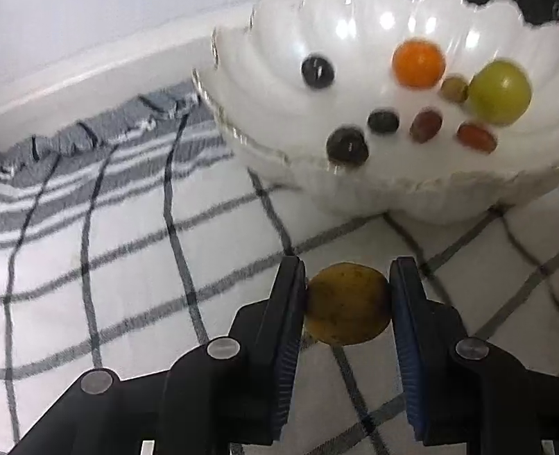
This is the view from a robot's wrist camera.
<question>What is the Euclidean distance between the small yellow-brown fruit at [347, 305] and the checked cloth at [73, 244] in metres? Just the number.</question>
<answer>0.221</answer>
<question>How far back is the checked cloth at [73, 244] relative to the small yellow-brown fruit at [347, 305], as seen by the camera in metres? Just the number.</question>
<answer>0.153</answer>
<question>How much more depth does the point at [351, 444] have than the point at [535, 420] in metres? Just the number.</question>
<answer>0.111</answer>
